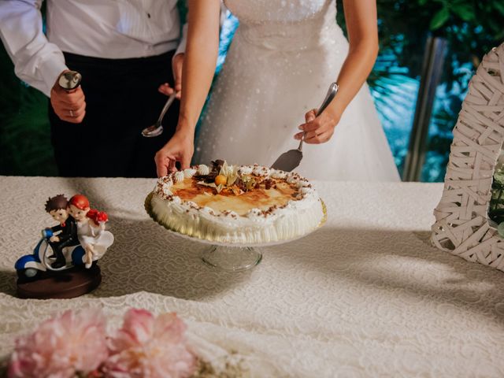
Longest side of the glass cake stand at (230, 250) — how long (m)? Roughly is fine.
I'd put the glass cake stand at (230, 250) at 0.28 m.

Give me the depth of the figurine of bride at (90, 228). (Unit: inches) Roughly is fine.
Somewhere near 39 in.

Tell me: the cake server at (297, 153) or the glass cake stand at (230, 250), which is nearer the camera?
Pretty sure it's the glass cake stand.

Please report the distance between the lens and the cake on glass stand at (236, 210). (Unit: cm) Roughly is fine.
Maybe 108 cm.

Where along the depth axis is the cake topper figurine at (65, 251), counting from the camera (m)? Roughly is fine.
The depth is 1.02 m.

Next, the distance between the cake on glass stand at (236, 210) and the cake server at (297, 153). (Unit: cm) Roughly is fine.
They're about 34 cm apart.

